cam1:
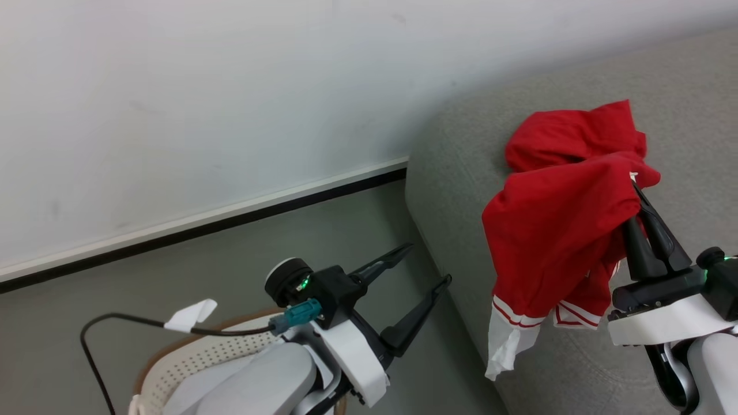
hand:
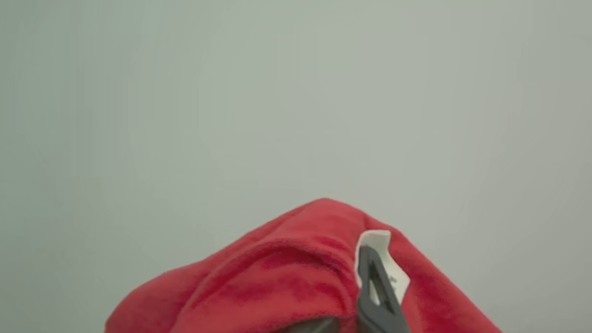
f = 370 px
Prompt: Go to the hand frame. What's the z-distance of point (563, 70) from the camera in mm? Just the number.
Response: 552

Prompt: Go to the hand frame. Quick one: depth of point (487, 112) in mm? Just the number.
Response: 569

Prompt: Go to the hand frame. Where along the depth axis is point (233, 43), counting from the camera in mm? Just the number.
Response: 592

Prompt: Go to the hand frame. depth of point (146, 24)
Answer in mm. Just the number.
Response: 599

